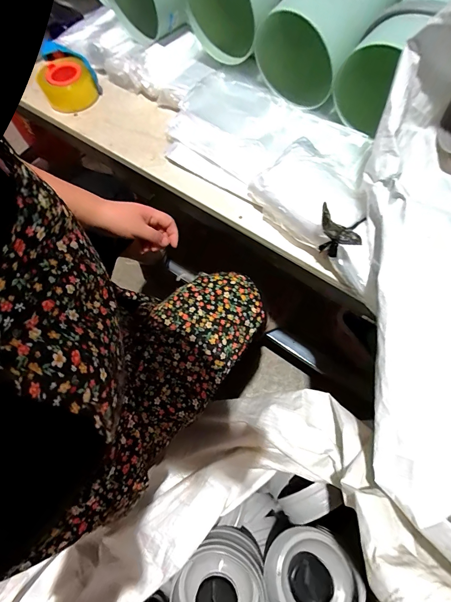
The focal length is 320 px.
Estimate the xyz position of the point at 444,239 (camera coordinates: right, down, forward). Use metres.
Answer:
(0.283, -0.079, 0.415)

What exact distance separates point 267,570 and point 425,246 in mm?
595

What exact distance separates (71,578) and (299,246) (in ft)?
2.12

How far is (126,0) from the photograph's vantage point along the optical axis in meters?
0.69

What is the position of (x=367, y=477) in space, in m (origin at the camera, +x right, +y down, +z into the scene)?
(0.203, 0.252, 0.459)

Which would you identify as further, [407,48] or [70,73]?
[70,73]

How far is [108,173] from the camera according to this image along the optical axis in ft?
2.42

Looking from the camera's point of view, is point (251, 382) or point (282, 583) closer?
point (282, 583)

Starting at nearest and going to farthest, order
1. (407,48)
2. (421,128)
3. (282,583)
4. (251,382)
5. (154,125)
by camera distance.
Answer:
1. (407,48)
2. (421,128)
3. (282,583)
4. (154,125)
5. (251,382)

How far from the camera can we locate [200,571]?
55.6 cm

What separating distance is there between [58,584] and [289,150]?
0.79 m

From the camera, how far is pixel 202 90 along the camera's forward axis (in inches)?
25.84

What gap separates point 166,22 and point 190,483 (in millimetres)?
876

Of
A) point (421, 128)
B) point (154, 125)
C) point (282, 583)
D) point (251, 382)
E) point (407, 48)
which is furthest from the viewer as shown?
point (251, 382)

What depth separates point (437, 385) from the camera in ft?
1.48

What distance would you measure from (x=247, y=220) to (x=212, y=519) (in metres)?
0.52

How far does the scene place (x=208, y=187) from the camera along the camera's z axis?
610 mm

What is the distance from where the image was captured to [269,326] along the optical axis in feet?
2.98

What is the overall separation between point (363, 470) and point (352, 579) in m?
0.23

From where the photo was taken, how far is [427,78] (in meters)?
0.46

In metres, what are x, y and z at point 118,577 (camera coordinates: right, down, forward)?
(-0.164, 0.424, 0.493)

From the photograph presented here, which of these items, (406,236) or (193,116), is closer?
(406,236)

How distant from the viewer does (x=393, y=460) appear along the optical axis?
0.41 metres
